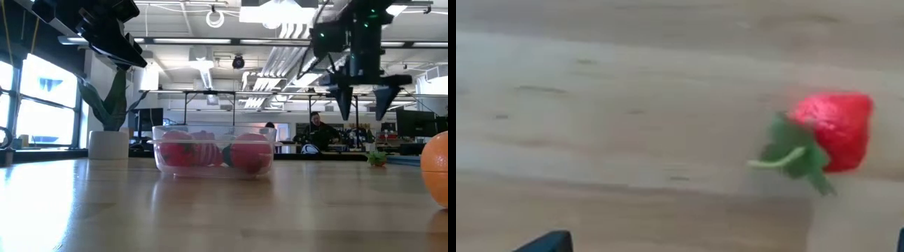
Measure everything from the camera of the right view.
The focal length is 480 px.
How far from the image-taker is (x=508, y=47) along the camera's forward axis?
7.86 inches

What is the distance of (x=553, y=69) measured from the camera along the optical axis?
0.659ft

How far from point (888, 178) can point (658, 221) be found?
10.3 centimetres

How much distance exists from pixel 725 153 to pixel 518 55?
0.094 meters

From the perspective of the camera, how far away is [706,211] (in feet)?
0.685

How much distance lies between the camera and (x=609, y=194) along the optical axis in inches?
8.15

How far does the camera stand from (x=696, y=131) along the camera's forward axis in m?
0.205

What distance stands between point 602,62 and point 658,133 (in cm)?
3.7

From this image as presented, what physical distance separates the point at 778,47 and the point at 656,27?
0.166 feet

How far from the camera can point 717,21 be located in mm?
201

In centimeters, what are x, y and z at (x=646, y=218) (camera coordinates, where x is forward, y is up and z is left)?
(20.8, -4.1, 1.4)

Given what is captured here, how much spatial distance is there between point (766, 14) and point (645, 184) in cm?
8.7

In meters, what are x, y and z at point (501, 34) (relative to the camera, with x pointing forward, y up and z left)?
(0.199, 0.036, 0.072)

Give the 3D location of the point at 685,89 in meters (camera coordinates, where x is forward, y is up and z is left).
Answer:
(0.203, 0.015, -0.002)

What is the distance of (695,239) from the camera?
0.210 meters

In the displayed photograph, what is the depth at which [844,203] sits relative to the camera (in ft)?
0.689

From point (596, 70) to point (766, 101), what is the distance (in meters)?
0.072

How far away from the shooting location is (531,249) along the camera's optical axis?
91 millimetres
